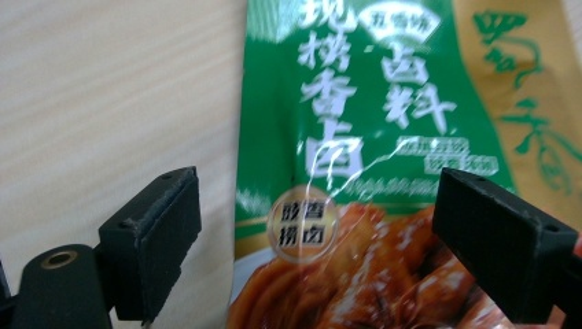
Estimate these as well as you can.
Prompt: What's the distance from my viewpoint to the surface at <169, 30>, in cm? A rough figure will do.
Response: 15cm.

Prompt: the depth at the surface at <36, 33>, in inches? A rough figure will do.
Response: 6in.

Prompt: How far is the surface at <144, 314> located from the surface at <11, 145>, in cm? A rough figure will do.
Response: 11cm.

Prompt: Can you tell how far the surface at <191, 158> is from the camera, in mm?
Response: 126mm.

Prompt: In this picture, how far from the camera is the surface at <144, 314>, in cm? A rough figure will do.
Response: 6cm.

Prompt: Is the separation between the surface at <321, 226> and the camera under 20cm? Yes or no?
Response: Yes.

